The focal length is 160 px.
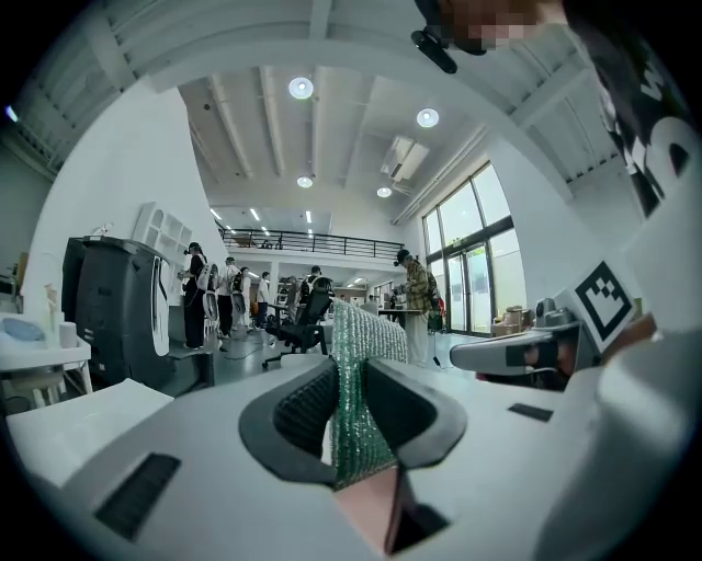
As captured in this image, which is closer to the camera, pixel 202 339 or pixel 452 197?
pixel 202 339

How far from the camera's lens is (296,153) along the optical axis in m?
4.58

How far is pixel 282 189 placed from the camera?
5357 millimetres

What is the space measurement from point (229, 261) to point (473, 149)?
6321mm

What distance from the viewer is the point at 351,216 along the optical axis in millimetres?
6059

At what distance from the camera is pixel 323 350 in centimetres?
106.7

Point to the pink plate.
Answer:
(369, 511)

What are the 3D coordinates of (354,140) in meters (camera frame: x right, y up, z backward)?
(0.169, 4.222, -4.147)

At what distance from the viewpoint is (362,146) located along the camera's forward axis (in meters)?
4.27

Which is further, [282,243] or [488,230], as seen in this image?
[282,243]

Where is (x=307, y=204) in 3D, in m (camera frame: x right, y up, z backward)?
(-1.518, 2.745, -5.629)

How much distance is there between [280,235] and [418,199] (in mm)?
5239

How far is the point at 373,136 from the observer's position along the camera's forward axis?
12.882 ft

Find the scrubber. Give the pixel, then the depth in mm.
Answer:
(359, 411), 96 mm

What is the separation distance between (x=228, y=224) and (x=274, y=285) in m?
3.23

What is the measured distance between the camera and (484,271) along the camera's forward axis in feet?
11.36

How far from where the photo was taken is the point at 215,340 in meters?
2.40

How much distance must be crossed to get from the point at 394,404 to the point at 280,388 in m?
0.06

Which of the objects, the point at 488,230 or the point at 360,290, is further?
the point at 360,290
